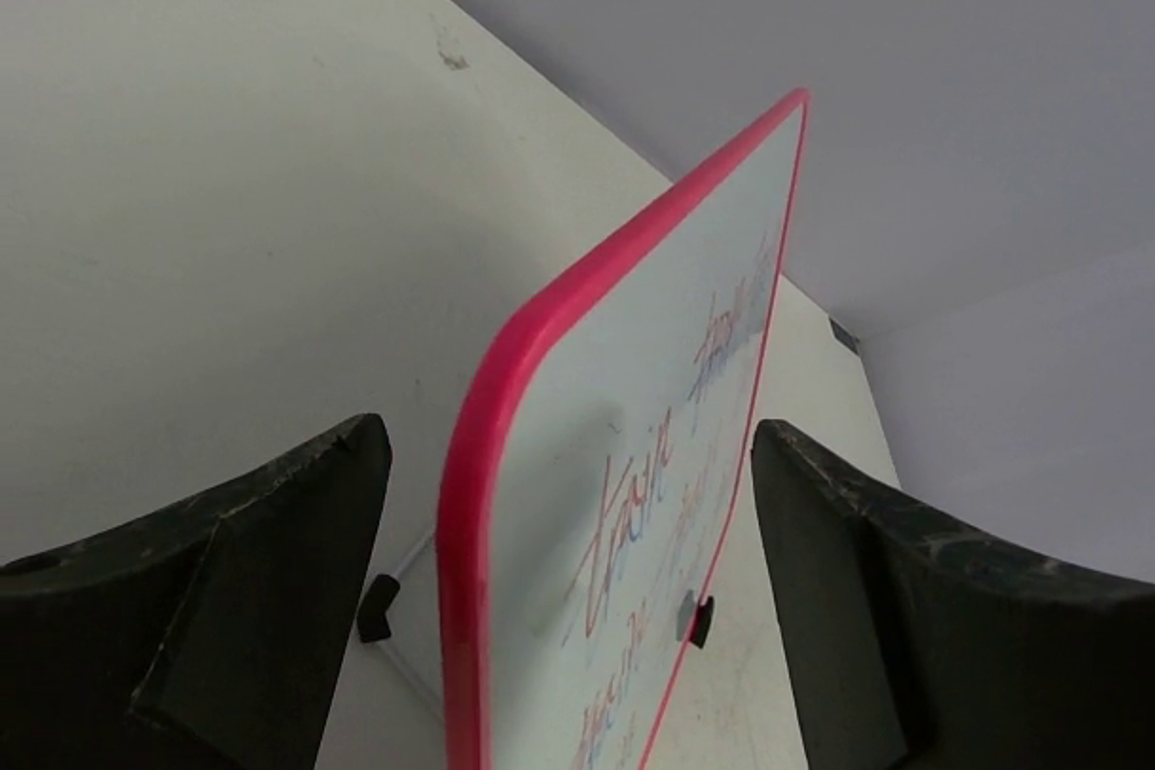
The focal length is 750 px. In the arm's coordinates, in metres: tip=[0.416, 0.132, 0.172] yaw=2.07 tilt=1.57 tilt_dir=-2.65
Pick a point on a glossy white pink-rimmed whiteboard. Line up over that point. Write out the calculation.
Glossy white pink-rimmed whiteboard: at (588, 495)
Spot straight below the gripper: (565, 434)
Gap right in the image ≈ 0.008 m
Gap up in the image ≈ -0.010 m
Image right, in the arm's axes = (cos(yaw), sin(yaw)) = (cos(2.07), sin(2.07)) = (-0.479, 0.878)
Image up, in the arm's axes = (-sin(yaw), cos(yaw)) = (-0.878, -0.479)
Move = gap right * image right + gap up * image up = 0.008 * (-0.479, 0.878) + (-0.010) * (-0.878, -0.479) = (0.005, 0.012) m
Goal = tip + move = (0.416, 0.132) + (0.005, 0.012) = (0.421, 0.144) m
Distance to move = sqrt(0.005^2 + 0.012^2) = 0.013 m
Lined up to begin with (within 0.02 m)? 0.013 < 0.02, so yes
